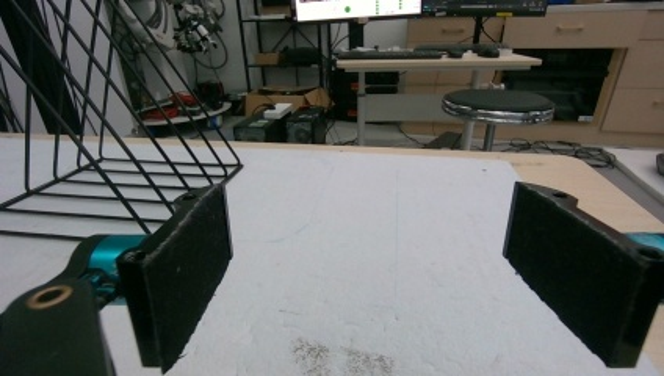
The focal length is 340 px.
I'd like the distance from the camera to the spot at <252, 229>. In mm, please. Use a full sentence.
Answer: The range from the camera to the spot at <252, 229> is 277 millimetres.
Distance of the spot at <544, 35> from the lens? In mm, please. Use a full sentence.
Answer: From the lens, the spot at <544, 35> is about 2035 millimetres away.
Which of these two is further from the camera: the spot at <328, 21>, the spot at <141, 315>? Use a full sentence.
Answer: Out of the spot at <328, 21> and the spot at <141, 315>, the one further from the camera is the spot at <328, 21>.
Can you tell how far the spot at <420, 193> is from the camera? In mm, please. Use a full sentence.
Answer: Looking through the camera, the spot at <420, 193> is about 326 millimetres away.
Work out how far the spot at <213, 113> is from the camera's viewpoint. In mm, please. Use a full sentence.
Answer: The camera is separated from the spot at <213, 113> by 2861 millimetres.
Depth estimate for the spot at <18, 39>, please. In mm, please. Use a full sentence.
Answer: The distance from the camera to the spot at <18, 39> is 1094 millimetres.
